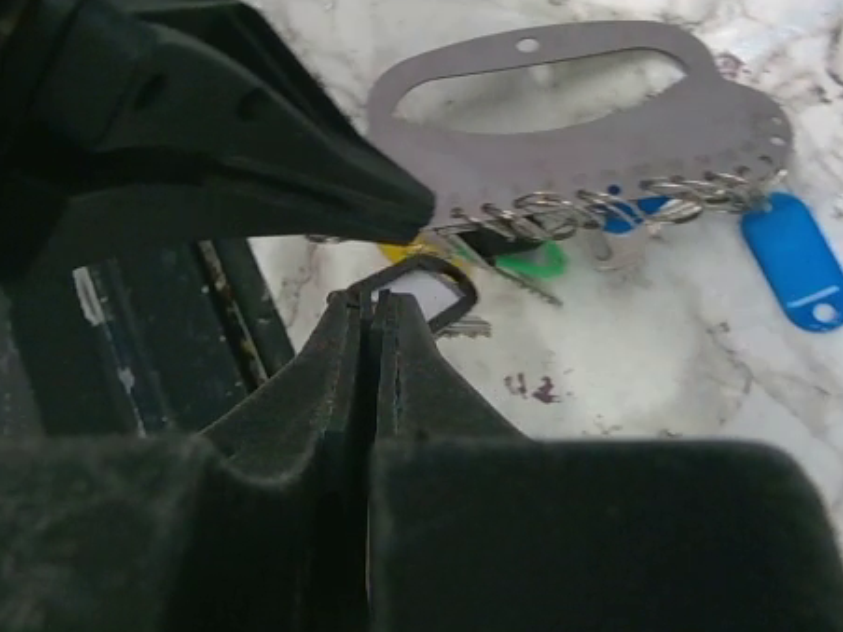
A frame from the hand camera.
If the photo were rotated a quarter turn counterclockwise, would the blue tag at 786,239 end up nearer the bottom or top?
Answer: top
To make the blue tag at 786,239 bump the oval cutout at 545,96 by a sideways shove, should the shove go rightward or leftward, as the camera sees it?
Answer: leftward
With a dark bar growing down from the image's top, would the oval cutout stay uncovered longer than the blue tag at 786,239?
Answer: no
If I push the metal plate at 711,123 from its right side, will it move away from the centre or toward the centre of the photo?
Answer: toward the centre
